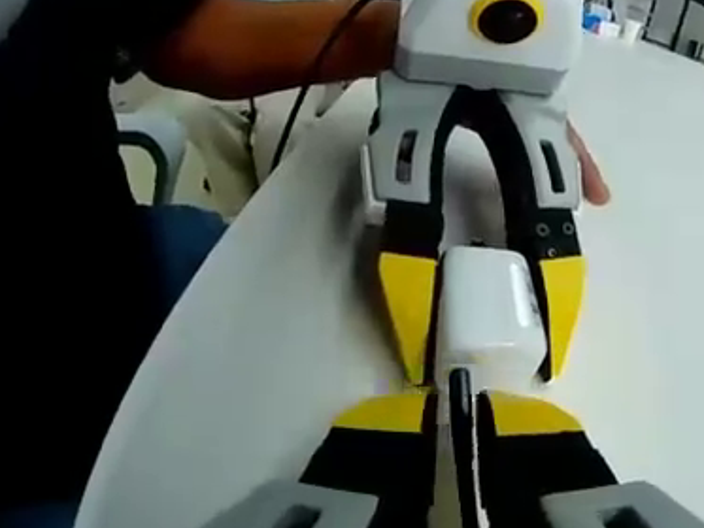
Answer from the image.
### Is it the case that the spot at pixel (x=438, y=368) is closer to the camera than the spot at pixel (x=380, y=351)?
yes

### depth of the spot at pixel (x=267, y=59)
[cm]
28.0 cm from the camera.

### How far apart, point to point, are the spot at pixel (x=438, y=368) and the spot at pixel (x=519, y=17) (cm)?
They're about 13.7 cm apart.

